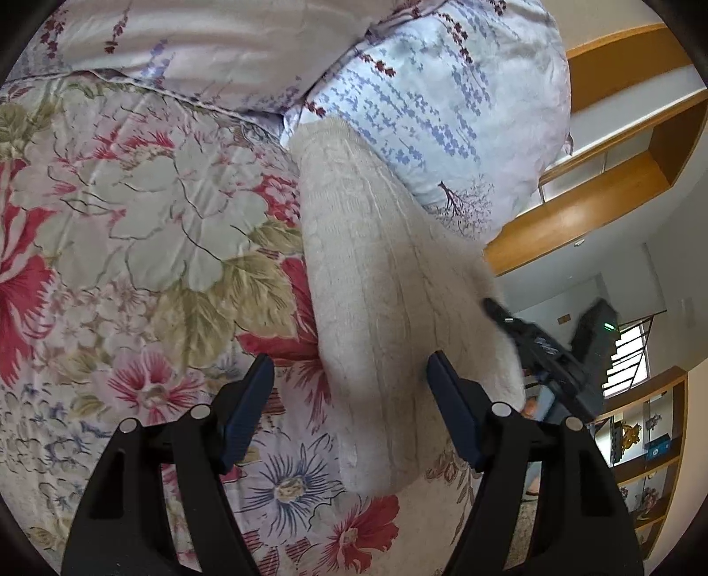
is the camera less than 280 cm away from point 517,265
yes
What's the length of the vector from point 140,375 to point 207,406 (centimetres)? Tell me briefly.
3.7 cm or so.
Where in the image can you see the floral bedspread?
132,221
